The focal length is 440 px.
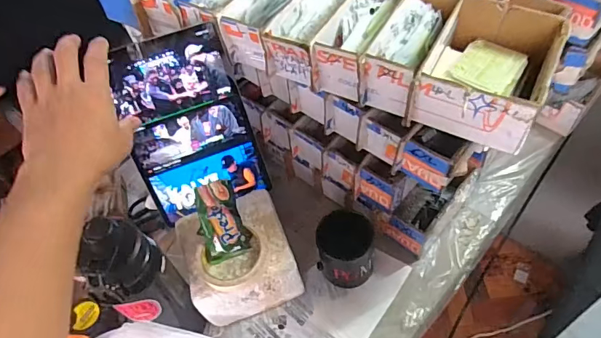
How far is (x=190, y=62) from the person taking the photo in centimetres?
57.9

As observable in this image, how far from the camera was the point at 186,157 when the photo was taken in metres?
0.63

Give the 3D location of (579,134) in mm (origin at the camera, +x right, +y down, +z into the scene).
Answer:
(643, -80, 987)

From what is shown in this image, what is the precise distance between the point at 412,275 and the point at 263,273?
9.23 inches

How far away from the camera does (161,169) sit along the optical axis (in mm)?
622

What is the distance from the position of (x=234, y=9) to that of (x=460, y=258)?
483 millimetres

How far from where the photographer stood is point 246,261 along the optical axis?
0.59 m

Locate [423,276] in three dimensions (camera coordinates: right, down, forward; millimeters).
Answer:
(186, 164, 658)

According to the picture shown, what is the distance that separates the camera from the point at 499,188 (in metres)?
0.73

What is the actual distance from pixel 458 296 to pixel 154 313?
104.6 cm

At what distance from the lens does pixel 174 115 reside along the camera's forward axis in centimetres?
59.9

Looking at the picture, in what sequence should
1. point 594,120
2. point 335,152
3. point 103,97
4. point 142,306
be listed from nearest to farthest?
1. point 103,97
2. point 142,306
3. point 335,152
4. point 594,120

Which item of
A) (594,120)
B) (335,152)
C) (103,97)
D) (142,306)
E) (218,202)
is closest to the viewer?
(103,97)

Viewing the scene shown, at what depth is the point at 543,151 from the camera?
76.6 centimetres

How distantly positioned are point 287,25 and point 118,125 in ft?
0.78

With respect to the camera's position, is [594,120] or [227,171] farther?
[594,120]

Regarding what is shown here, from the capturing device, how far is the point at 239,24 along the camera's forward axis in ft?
1.80

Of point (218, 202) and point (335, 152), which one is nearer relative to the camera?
point (218, 202)

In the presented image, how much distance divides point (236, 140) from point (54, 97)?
245 mm

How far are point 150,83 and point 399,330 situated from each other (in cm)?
47.0

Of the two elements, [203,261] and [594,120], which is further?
[594,120]

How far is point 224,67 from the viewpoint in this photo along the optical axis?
0.59 meters

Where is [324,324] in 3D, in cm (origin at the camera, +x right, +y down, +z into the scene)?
(3.4, 22.5, 63.2)
